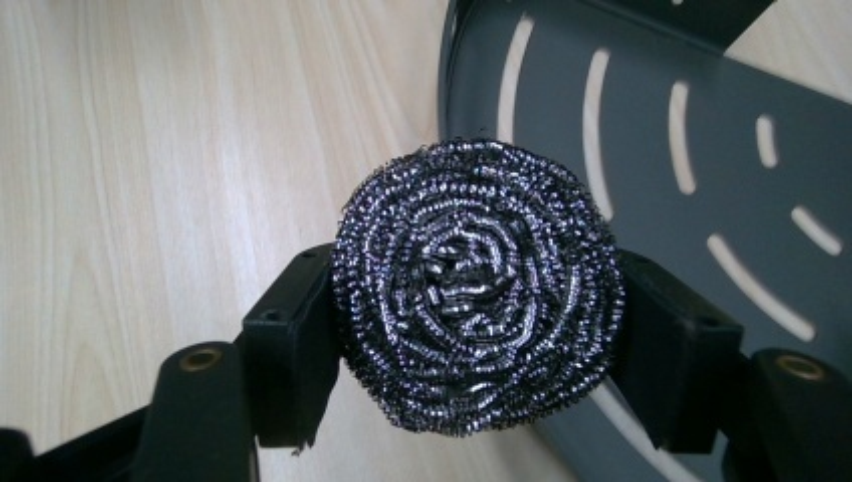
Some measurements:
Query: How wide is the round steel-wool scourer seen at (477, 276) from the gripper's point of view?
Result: It measures about 4.4 cm.
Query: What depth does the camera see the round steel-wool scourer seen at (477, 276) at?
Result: 6.6 cm.
